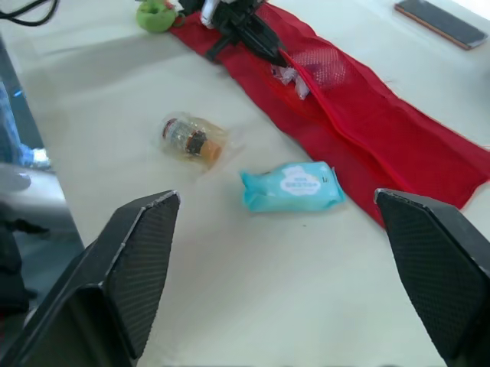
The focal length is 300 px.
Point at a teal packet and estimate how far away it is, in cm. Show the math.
Location: (296, 186)
Endpoints: (245, 191), (338, 185)
Apparent size = sqrt((338 - 245)^2 + (191 - 185)^2) = 93 px
Actual size ≈ 9.0 cm
Distance = focal length * actual size / apparent size = 300 * 9.0 / 93 = 29.0 cm
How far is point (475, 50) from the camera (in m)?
0.49
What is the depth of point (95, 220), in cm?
27.0
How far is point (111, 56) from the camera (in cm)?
40.2
